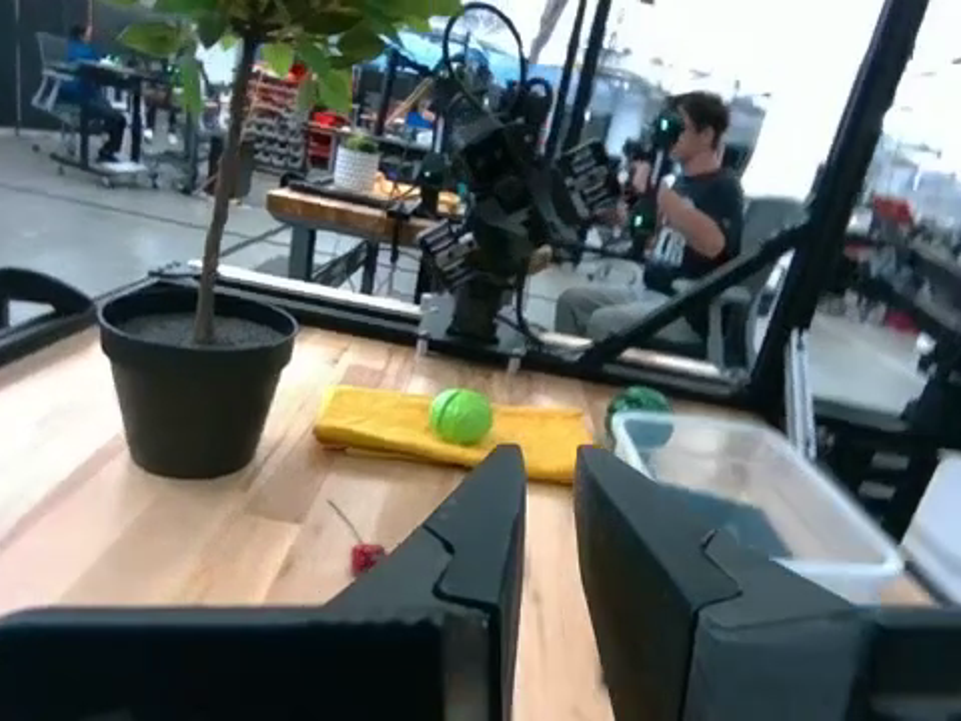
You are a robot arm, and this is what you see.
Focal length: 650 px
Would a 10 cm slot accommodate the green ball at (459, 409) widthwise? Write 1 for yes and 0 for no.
1

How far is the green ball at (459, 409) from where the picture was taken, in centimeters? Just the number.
53.4

